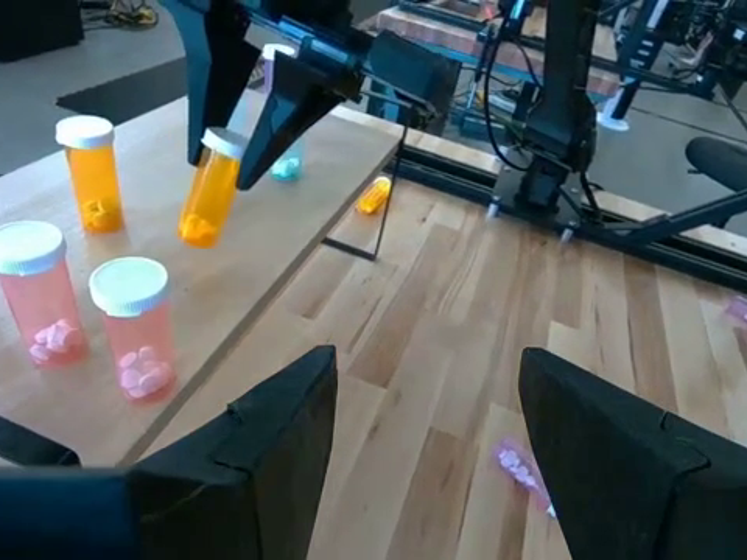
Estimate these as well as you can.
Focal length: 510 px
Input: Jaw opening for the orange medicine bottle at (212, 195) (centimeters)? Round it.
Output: 2 centimeters.
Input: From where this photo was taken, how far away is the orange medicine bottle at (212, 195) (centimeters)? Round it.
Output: 28 centimeters.
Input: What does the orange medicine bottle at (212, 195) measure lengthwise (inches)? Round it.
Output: 3 inches.
